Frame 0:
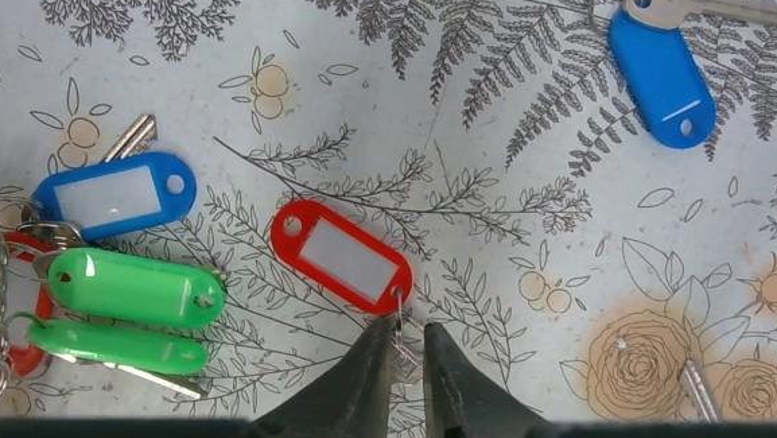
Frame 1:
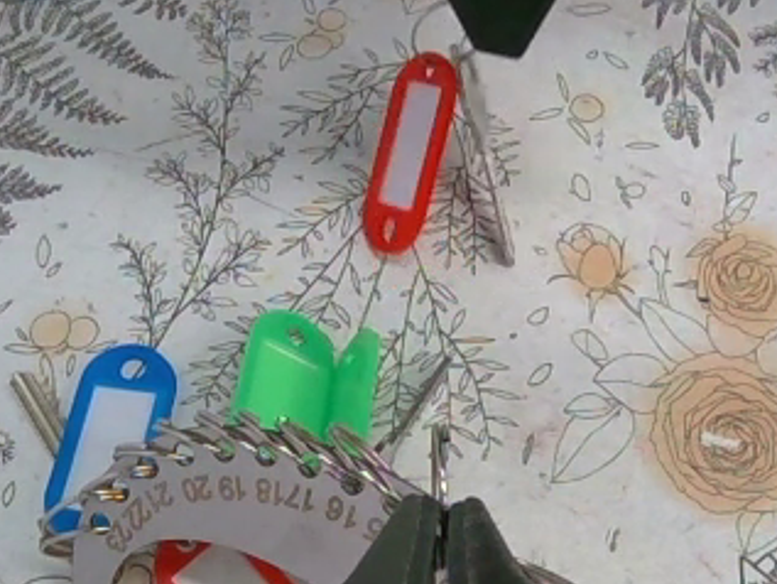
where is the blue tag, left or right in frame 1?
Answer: Left
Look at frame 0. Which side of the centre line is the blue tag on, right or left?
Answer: Right
